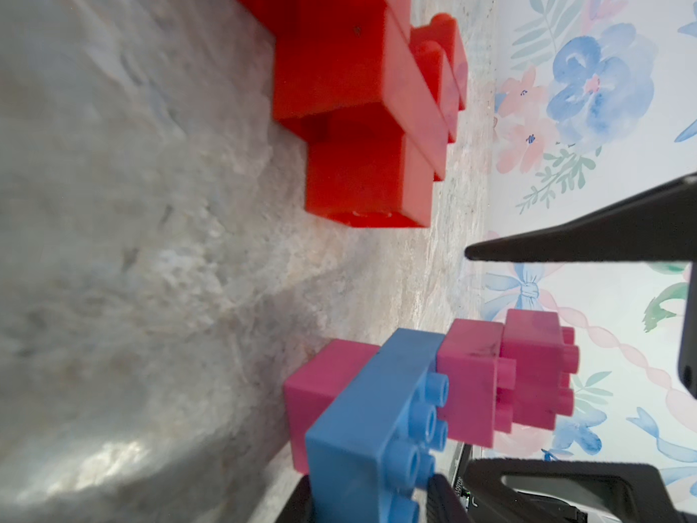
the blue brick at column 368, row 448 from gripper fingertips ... 0.031 m.
